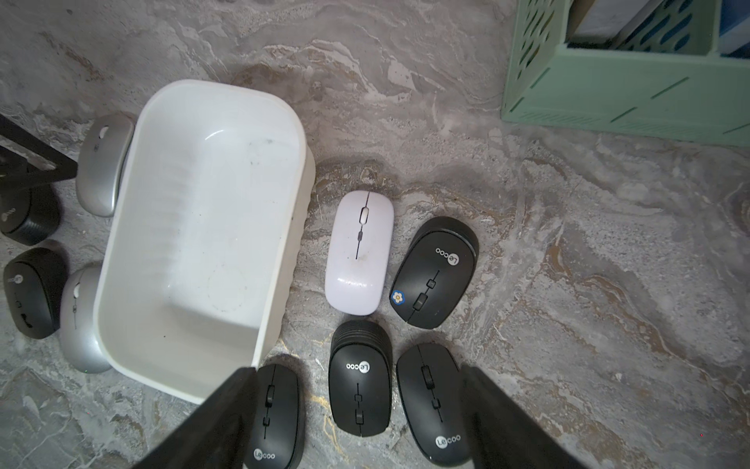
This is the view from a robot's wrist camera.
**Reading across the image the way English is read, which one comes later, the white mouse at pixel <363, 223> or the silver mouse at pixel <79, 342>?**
the white mouse

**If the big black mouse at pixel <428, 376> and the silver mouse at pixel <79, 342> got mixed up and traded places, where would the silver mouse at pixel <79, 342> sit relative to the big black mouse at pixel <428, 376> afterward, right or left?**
right

